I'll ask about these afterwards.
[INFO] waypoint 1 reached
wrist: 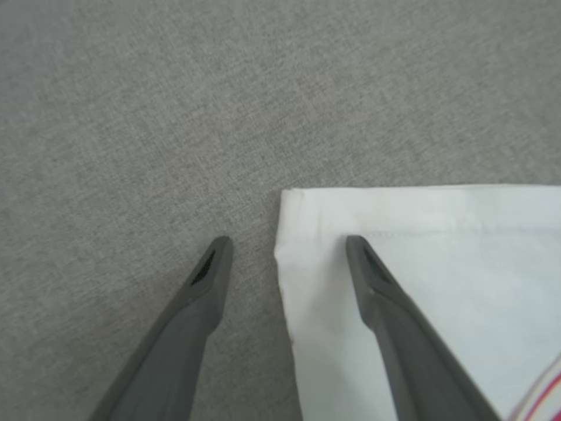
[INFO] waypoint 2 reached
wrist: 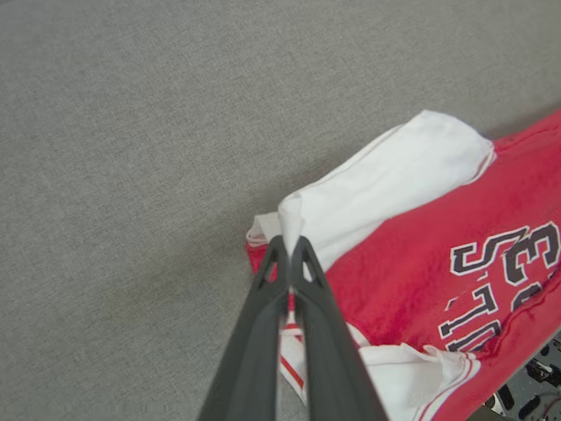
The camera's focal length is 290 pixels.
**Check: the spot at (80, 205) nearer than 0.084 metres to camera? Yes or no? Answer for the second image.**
no

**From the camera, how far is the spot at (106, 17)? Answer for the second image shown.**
The spot at (106, 17) has a depth from the camera of 0.215 metres.

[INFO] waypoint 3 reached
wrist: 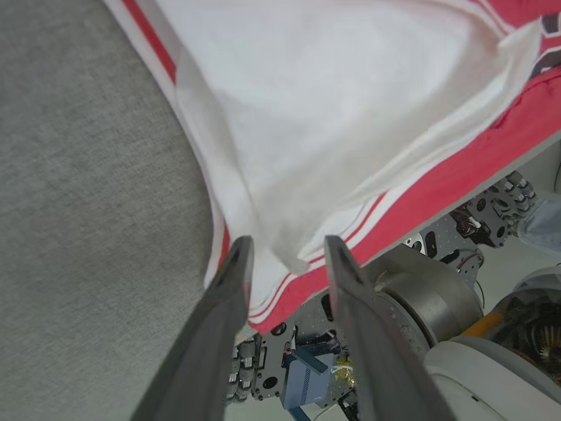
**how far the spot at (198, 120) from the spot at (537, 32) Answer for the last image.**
In the real scene, the spot at (198, 120) and the spot at (537, 32) are separated by 0.185 metres, point to point.

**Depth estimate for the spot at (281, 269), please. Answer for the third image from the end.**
The distance from the camera to the spot at (281, 269) is 0.105 metres.

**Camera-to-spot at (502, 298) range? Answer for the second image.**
The distance between the camera and the spot at (502, 298) comes out to 0.233 metres.

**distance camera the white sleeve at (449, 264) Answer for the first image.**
The camera sees the white sleeve at (449, 264) at a depth of 0.105 metres.

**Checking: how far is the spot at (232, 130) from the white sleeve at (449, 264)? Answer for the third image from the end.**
Straight-line distance, the spot at (232, 130) to the white sleeve at (449, 264): 0.098 metres.

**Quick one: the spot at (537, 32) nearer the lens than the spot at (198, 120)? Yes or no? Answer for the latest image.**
no

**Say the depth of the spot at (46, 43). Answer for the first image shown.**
The distance between the camera and the spot at (46, 43) comes out to 0.115 metres.

